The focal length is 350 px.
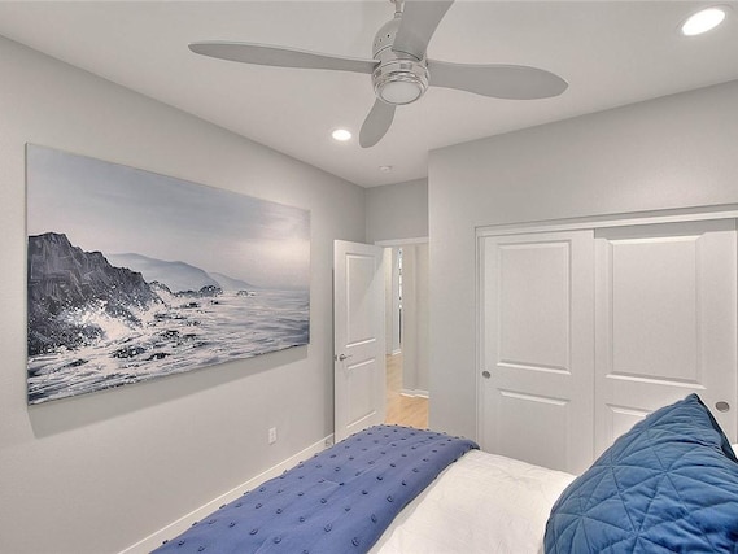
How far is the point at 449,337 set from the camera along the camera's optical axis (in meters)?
2.72

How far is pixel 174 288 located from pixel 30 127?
0.97 meters

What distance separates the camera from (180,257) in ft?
7.28

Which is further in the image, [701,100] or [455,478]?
[701,100]

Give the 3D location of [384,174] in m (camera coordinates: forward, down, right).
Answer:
(3.44, -1.00, 0.16)

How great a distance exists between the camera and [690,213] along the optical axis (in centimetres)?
193

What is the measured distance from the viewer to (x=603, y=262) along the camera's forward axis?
7.19 ft

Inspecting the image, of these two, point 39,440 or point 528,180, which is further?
point 528,180

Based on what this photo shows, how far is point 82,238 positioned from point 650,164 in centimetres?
312

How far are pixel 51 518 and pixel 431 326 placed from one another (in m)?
2.38

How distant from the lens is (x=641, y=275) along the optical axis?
2.07m

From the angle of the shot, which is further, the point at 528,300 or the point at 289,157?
the point at 289,157

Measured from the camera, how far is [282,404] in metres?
2.89

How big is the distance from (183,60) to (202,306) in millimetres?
1380

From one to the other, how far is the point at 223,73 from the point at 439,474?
2.24m

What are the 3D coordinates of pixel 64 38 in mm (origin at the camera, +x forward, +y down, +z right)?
(1594, -1037, -1320)

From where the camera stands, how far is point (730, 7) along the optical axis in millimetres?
1305

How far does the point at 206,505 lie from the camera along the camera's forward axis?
235cm

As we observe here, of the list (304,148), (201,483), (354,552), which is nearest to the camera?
(354,552)

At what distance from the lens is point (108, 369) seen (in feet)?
6.14

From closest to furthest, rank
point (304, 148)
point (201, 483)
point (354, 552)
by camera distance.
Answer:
point (354, 552)
point (201, 483)
point (304, 148)

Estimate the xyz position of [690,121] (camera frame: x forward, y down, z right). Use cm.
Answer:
(190, -88, 182)

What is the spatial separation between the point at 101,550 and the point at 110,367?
0.93 meters
